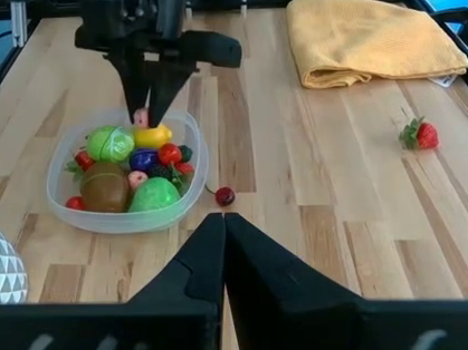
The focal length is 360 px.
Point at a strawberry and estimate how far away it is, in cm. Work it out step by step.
Pixel: (417, 136)
Opposite edges: (418, 118), (418, 148)
Apparent size = 148 - 118 = 30 px
Real size ~ 3.7 cm
Depth = focal length * real size / apparent size = 360 * 3.7 / 30 = 44.4 cm
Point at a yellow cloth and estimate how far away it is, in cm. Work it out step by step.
Pixel: (360, 38)
Opposite edges: (291, 43), (440, 28)
Apparent size = sqrt((440 - 291)**2 + (43 - 28)**2) = 150 px
Real size ~ 22.7 cm
Depth = focal length * real size / apparent size = 360 * 22.7 / 150 = 54.5 cm
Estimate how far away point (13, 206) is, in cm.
42.1
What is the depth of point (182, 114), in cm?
45.7
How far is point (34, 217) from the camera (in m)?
0.409
